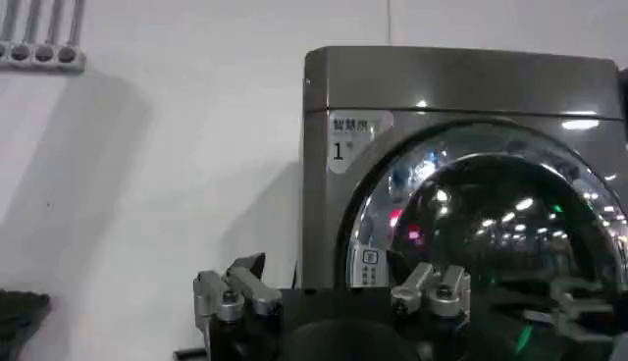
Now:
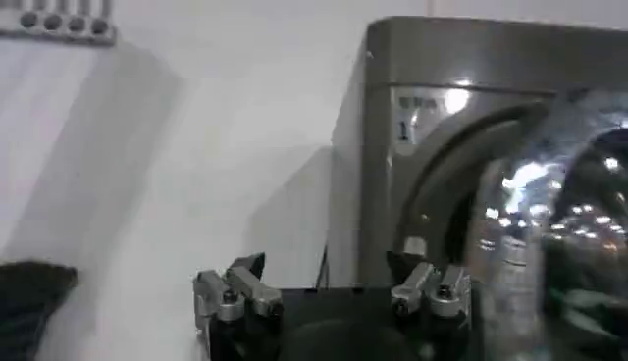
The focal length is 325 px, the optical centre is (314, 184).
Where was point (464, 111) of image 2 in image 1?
[395, 130]
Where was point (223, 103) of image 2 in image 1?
[193, 124]
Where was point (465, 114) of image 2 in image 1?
[396, 132]
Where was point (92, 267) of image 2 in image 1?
[65, 294]
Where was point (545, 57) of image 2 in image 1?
[466, 77]
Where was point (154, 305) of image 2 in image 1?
[130, 327]
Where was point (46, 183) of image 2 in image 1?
[16, 211]
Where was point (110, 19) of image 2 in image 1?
[78, 46]
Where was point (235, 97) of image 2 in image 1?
[204, 118]
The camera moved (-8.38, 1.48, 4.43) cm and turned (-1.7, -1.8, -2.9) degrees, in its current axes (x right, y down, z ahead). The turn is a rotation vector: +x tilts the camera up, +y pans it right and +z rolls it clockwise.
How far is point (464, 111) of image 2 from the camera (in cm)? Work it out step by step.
In image 1: (395, 130)
Lens distortion: small
With the camera's turn undone = (395, 130) rotated by (1.7, 1.8, 2.9) degrees = (409, 124)
Parallax in x = 409 - 464 = -55 px
Pixels from centre = 409 - 314 = 95 px
Depth = (focal length * move right - pixels from centre * move ahead) / parallax = (325 * (-8.38) - 95 * 4.43) / (-55) = (-2723.5 - 420.85) / (-55) = -3144.35 / (-55) = 57.2 cm
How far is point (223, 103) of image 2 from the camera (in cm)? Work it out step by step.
In image 1: (193, 124)
Lens distortion: small
With the camera's turn undone = (193, 124) rotated by (1.7, 1.8, 2.9) degrees = (207, 109)
Parallax in x = 207 - 223 = -16 px
Pixels from centre = 207 - 314 = -107 px
Depth = (focal length * move right - pixels from centre * move ahead) / parallax = (325 * (-8.38) - (-107) * 4.43) / (-16) = (-2723.5 - (-474.01)) / (-16) = -2249.49 / (-16) = 140.6 cm
